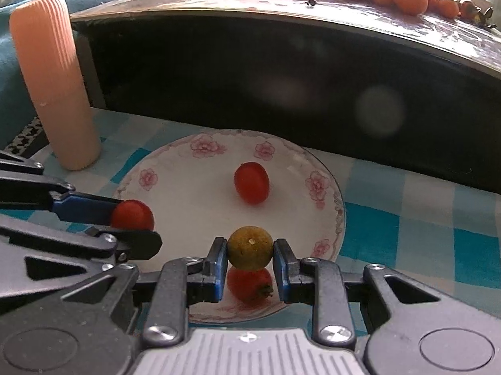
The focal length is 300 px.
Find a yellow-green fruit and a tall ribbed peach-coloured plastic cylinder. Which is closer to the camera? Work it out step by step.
Yellow-green fruit: pixel (249, 244), depth ≈ 13.1 cm
Tall ribbed peach-coloured plastic cylinder: pixel (40, 24), depth ≈ 17.4 cm
Compare the depths: 13.1 < 17.4
Closer to the camera: yellow-green fruit
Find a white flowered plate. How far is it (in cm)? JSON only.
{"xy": [184, 181], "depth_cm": 25.5}
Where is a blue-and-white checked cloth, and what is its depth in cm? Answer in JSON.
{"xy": [466, 242], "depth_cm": 20.1}
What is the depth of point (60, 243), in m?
0.098
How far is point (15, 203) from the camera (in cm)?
11.9
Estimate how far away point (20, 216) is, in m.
0.235
